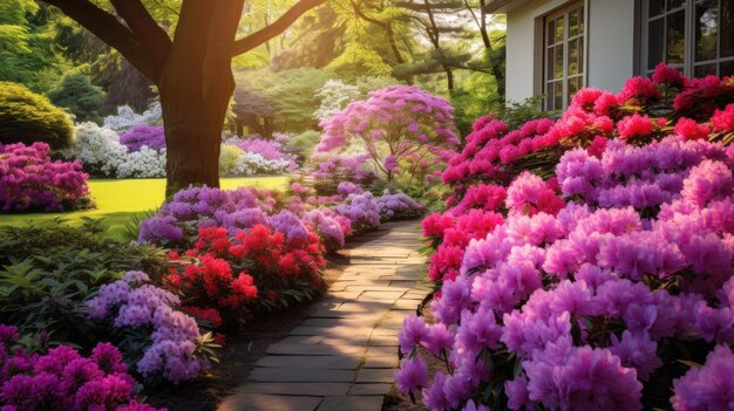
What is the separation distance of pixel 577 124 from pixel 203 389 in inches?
95.7

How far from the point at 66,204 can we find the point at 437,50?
44.2 feet

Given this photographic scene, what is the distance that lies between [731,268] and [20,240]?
4196 mm

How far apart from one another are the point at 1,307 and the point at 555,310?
2853 mm

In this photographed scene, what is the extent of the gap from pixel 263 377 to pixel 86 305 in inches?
38.2

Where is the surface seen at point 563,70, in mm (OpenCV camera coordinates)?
(2557, -1756, 8203)

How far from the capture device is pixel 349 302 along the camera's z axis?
477 cm

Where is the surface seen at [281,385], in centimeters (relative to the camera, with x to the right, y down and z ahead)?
(-41, 87, 304)

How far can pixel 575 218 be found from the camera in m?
2.00

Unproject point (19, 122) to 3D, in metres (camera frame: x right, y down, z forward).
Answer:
(-8.27, -1.98, 14.99)

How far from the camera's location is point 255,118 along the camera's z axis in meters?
30.2

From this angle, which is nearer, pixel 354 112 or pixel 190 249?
pixel 190 249

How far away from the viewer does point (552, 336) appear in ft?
4.63

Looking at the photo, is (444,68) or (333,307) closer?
(333,307)

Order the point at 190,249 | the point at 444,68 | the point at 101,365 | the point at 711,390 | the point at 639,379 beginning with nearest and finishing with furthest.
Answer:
the point at 711,390 < the point at 639,379 < the point at 101,365 < the point at 190,249 < the point at 444,68

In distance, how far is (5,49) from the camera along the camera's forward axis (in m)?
25.8

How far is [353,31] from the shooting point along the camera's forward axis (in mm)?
12664

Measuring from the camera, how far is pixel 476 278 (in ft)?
5.89

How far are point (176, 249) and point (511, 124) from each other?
132 inches

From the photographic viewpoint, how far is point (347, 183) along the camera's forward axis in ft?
35.6

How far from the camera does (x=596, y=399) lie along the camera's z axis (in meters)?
1.28

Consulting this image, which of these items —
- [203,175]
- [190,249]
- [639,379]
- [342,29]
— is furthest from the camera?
[342,29]

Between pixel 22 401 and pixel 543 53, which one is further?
pixel 543 53
